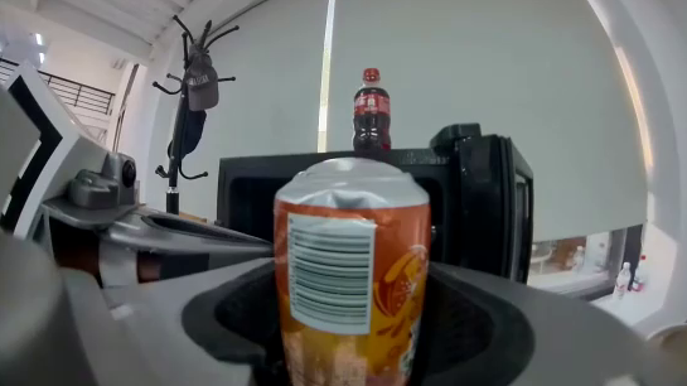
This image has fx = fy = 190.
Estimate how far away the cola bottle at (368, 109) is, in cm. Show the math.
Physical size ≈ 5.5 cm
Opposite edges: (354, 109), (390, 109)
Apparent size = 390 - 354 = 36 px
Depth = focal length × physical size / apparent size = 190 × 5.5 / 36 = 29.0 cm
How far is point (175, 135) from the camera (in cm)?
57.4
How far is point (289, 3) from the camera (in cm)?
111.8
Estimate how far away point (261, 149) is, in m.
1.007
